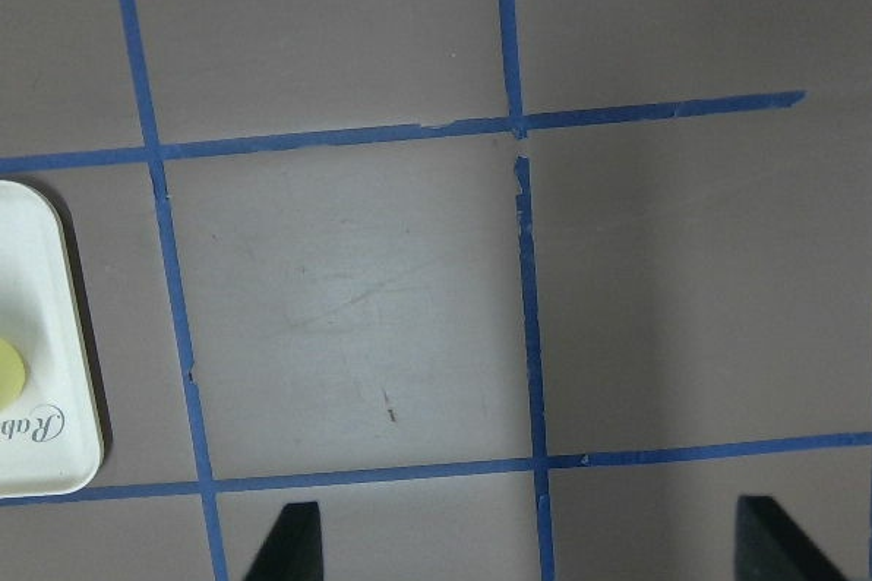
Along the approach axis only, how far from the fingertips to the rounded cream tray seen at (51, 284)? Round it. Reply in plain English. Approx. 12 inches.
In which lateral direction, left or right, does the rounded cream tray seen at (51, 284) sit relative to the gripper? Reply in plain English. Left for the rounded cream tray seen at (51, 284).
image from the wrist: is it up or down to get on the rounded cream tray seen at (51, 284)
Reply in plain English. Up, as the camera sees it.
